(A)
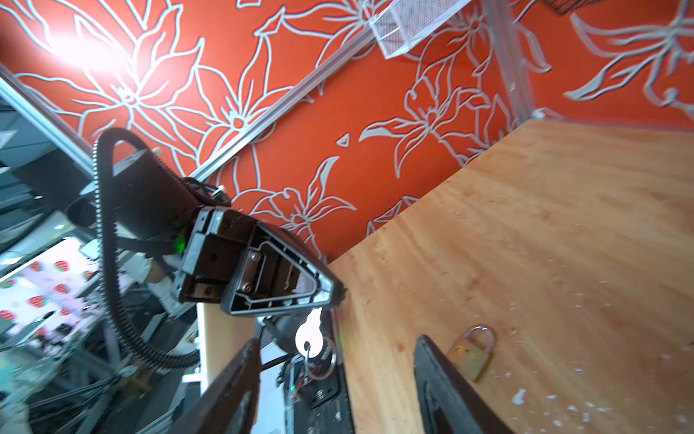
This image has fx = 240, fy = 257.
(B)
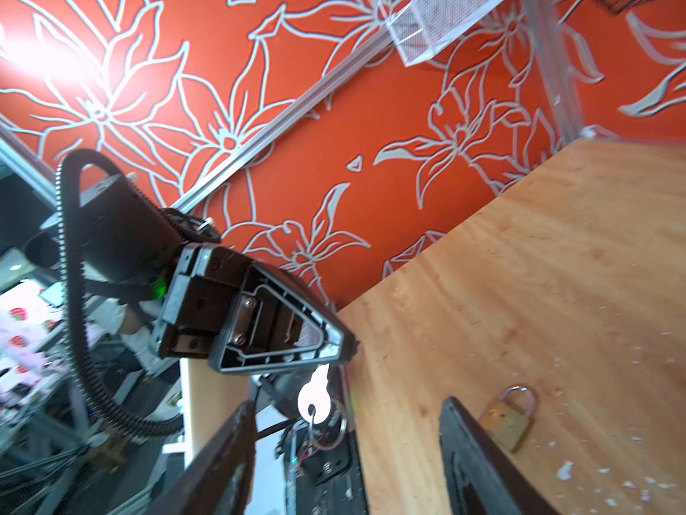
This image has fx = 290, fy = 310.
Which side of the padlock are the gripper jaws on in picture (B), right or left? left
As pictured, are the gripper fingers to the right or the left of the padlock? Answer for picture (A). left
